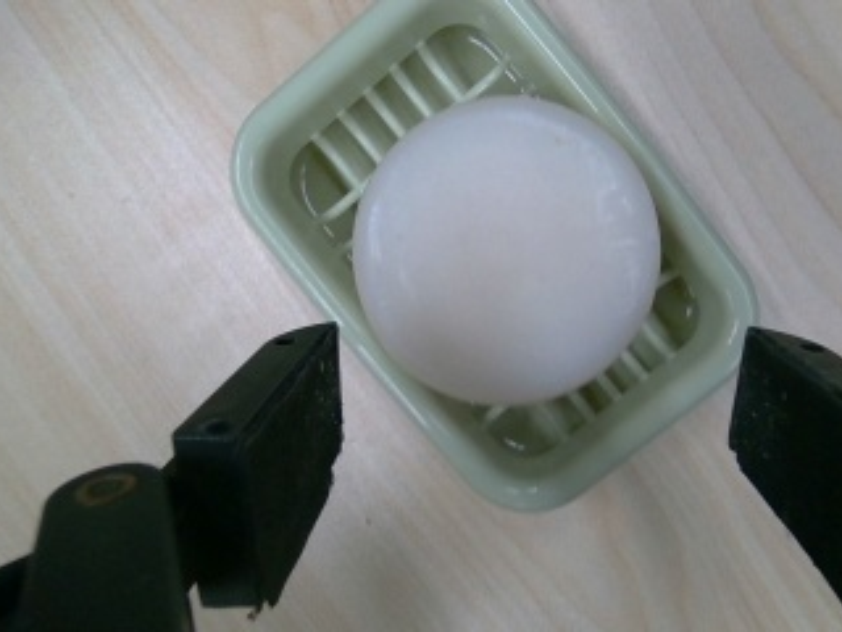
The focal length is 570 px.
Query: Someone wants to drag the round white soap to the pale green slatted soap dish at (x=267, y=140). Do they drag it right or left in the picture?
[1] left
[2] right
Result: [1] left
Query: Hey, in this wrist-cam shot, is the round white soap down or up from the pale green slatted soap dish at (x=267, y=140)?
[1] up
[2] down
Result: [2] down
Query: In this gripper camera view, is the round white soap narrow enough to fit between fingers that open to 12 centimetres?
[1] No
[2] Yes
Result: [2] Yes
